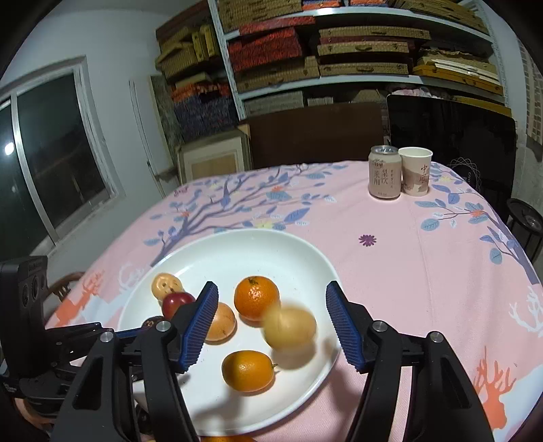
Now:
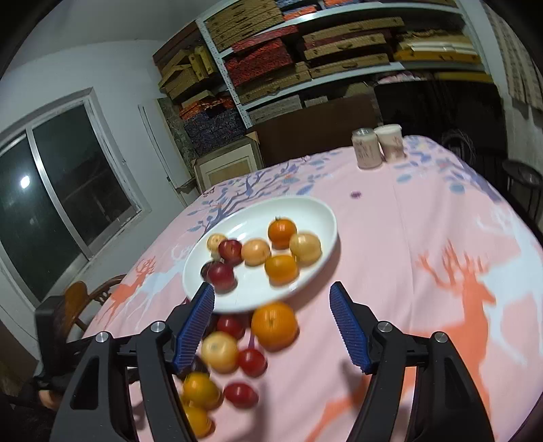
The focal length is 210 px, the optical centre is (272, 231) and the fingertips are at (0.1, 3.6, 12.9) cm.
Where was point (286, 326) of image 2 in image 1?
out of view
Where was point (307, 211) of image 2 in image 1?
[297, 259]
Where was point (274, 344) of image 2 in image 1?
out of view
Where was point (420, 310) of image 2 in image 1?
out of view
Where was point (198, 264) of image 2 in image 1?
[138, 314]
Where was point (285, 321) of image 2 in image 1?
out of view
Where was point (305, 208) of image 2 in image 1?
[294, 254]
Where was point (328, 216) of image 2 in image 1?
[327, 274]
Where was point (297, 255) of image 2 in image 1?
[275, 346]
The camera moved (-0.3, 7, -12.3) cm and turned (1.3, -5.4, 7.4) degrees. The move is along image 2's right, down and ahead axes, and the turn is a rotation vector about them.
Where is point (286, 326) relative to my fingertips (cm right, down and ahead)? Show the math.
Same point in image 1: out of view, so can't triangulate
Depth by eye ≈ 18.6 cm
Right of the camera ≈ 1.3 cm
Down from the camera ≈ 9.1 cm
From the fingertips = (right, down, depth) − fingertips = (1.3, 9.1, 18.6) − (0.1, 3.6, 12.9) = (1.2, 5.5, 5.7) cm
If I closed now, would that point be between the fingertips? no
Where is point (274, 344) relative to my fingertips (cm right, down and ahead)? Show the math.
Same point in image 1: out of view, so can't triangulate
Depth by eye ≈ 18.4 cm
Right of the camera ≈ 0.2 cm
Down from the camera ≈ 11.0 cm
From the fingertips = (right, down, depth) − fingertips = (0.2, 11.0, 18.4) − (0.1, 3.6, 12.9) = (0.1, 7.4, 5.5) cm
If I closed now, would that point be between the fingertips? no
